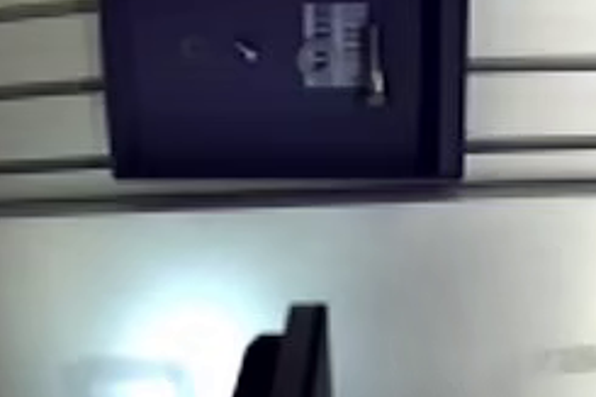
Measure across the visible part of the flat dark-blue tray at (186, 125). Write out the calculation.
True size ≈ 21.0 cm
Edges: (103, 71), (465, 71)
Apparent size = 465 − 103 = 362 px
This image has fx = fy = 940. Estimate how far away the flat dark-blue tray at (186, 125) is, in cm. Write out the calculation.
Depth = focal length × true size / apparent size = 940 × 21.0 / 362 = 54.5 cm
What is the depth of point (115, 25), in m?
0.518
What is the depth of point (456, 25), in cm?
51.3
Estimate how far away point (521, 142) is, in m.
0.569
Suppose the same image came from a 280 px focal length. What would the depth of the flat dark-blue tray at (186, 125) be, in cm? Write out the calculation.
Depth = focal length × true size / apparent size = 280 × 21.0 / 362 = 16.2 cm
